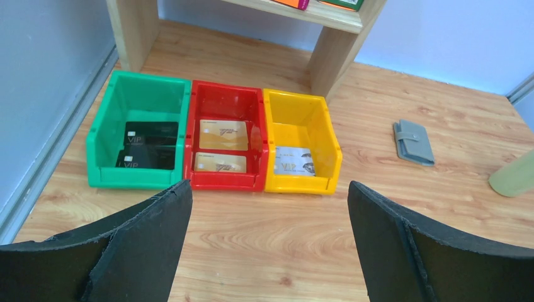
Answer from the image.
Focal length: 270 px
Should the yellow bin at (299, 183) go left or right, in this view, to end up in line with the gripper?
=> left
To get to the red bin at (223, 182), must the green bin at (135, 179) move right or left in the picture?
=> right
